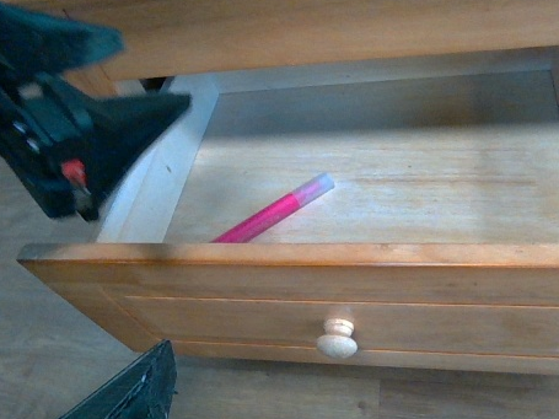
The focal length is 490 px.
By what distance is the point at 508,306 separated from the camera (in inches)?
9.76

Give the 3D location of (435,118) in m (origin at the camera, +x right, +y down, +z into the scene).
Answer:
(0.142, -0.082, 0.438)

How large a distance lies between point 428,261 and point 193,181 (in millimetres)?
282

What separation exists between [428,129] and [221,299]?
249 mm

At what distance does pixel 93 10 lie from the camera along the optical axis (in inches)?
13.56

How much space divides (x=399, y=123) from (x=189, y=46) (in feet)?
0.647

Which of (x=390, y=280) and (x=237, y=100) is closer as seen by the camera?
(x=390, y=280)

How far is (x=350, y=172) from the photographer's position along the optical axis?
42.4cm

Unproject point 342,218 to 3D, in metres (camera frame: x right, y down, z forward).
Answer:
(0.051, 0.007, 0.396)

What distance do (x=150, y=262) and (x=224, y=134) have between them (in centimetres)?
24.2

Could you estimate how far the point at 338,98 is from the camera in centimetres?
48.6

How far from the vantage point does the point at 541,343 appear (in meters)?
0.277

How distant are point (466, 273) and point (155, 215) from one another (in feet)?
0.874

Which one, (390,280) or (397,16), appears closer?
(390,280)

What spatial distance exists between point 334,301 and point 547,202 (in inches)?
7.81

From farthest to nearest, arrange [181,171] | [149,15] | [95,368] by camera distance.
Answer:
[95,368] → [181,171] → [149,15]

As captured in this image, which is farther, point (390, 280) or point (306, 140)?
point (306, 140)

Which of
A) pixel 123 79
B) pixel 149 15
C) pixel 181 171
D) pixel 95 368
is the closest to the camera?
pixel 149 15

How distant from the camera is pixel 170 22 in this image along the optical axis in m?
0.342

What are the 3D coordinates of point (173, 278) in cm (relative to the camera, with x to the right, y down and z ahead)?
(-6.0, 4.0, 28.5)

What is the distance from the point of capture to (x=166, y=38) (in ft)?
1.158

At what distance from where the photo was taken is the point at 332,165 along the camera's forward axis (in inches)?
17.09

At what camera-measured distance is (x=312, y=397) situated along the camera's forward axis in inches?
23.66
